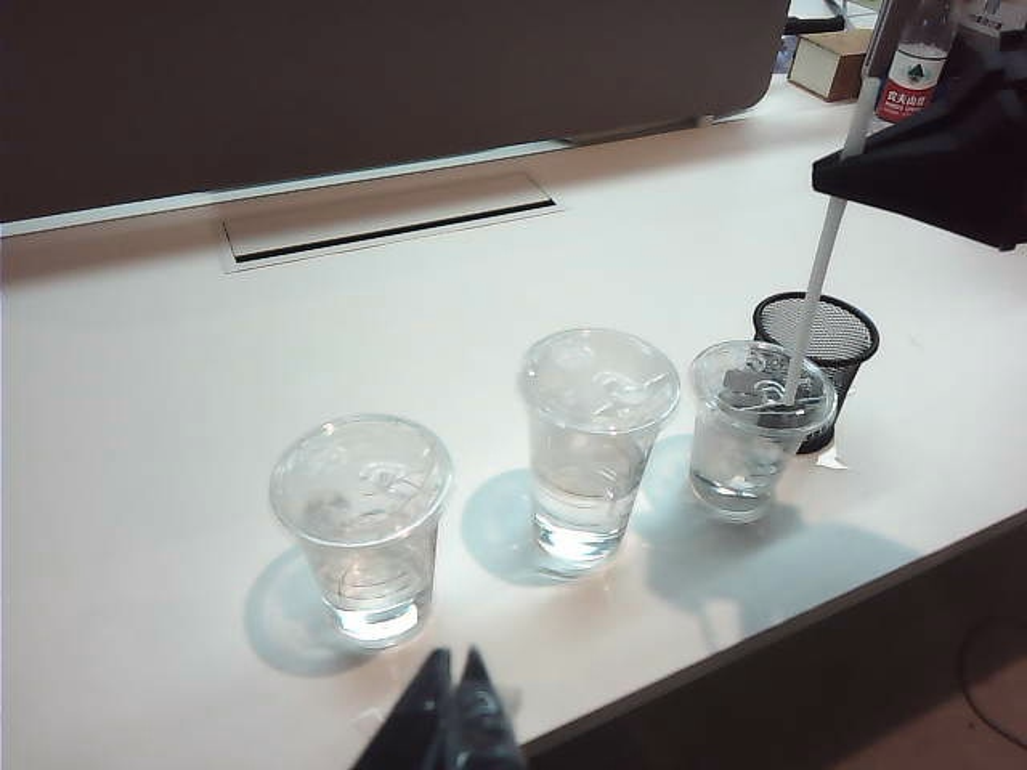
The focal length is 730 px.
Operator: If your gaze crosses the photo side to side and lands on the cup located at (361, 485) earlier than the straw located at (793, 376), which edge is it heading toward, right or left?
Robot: right
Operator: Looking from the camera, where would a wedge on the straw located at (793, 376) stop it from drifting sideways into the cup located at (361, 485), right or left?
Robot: left
